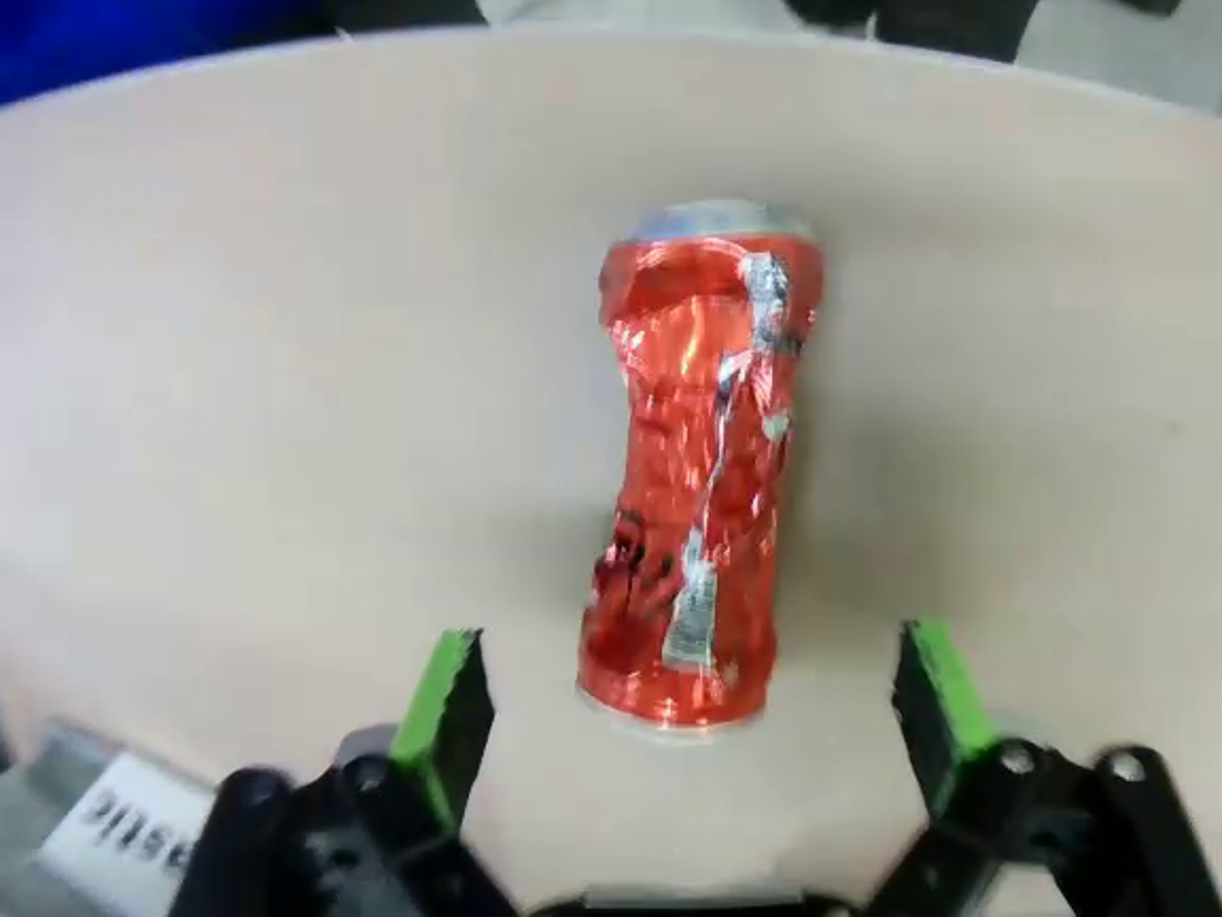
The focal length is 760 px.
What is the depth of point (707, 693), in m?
0.175
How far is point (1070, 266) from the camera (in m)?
0.197
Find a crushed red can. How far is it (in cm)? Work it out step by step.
Location: (699, 487)
Edge pixels: (659, 727), (719, 216)
Apparent size = sqrt((719 - 659)**2 + (727 - 216)**2) = 515 px
Actual size ~ 12.1 cm
Depth = focal length * actual size / apparent size = 760 * 12.1 / 515 = 17.9 cm
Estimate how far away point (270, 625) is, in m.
0.252
